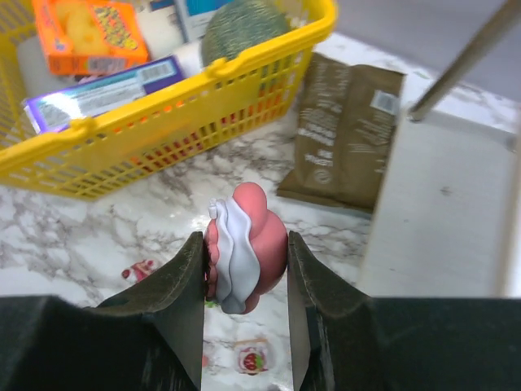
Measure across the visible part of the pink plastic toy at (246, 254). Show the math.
Physical size: about 5.4 cm
Edges: (246, 182), (246, 313)
Size in pixels = 313 - 182 = 131 px
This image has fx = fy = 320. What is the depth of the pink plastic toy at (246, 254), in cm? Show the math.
Distance = focal length * physical size / size in pixels = 320 * 5.4 / 131 = 13.2 cm
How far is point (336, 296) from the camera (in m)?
0.074
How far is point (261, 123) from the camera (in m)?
0.555
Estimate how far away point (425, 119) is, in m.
0.505
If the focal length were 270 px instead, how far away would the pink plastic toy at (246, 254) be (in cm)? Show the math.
Distance = focal length * physical size / size in pixels = 270 * 5.4 / 131 = 11.1 cm
